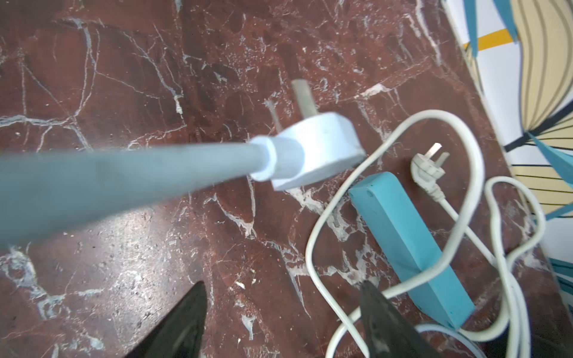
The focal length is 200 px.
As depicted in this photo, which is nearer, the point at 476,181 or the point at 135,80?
the point at 476,181

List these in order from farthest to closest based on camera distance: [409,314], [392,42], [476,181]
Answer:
[392,42] > [409,314] > [476,181]

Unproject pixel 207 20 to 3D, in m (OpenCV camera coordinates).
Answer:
(-0.089, -0.174, 0.241)

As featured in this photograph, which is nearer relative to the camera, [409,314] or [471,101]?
[409,314]

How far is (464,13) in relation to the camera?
0.31 meters

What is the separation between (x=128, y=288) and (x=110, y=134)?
5.83 inches

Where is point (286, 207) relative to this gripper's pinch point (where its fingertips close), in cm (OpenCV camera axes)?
(0.5, -1.7, 13.6)

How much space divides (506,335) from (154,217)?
42.4 centimetres

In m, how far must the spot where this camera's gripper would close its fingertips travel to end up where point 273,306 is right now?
0.15

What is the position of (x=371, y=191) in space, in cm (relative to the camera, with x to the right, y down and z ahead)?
(8.9, 1.4, 19.9)

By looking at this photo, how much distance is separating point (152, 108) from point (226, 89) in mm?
82

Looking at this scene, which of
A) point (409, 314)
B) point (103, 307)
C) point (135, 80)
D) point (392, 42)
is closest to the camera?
point (103, 307)

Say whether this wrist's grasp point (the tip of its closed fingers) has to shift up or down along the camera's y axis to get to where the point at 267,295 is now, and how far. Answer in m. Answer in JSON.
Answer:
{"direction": "down", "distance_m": 0.070}

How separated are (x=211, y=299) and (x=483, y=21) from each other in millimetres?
502

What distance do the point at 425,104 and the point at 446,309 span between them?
0.23 m

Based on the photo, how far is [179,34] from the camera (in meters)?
0.23

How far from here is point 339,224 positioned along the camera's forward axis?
239 millimetres

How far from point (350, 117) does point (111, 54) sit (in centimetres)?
28.2

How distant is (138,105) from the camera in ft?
0.71

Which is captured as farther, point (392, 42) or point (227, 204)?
point (392, 42)

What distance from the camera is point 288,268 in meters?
0.22

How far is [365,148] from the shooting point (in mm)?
255

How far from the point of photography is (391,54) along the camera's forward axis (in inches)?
10.90

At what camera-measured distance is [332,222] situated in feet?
0.78

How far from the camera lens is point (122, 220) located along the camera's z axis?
204 mm

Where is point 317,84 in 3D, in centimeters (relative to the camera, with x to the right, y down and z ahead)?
(4.5, -10.9, 25.4)

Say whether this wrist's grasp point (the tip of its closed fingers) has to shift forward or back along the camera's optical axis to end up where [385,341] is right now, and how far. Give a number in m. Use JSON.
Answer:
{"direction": "back", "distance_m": 0.022}
